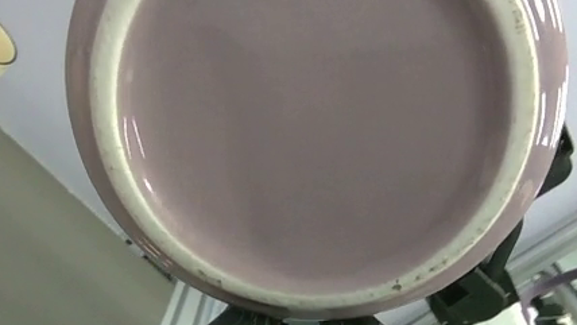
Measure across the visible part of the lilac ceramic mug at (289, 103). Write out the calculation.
True size ≈ 7.9 cm
Edges: (69, 103), (562, 103)
Size in the image = 562 - 69 = 493 px
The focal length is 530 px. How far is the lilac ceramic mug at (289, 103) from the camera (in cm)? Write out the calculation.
Distance = focal length * true size / size in the image = 530 * 7.9 / 493 = 8.5 cm
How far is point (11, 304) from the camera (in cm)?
46.1
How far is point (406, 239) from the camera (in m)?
0.090
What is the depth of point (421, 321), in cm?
79.0
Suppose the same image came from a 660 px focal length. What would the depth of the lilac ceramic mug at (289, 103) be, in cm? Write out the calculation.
Distance = focal length * true size / size in the image = 660 * 7.9 / 493 = 10.6 cm
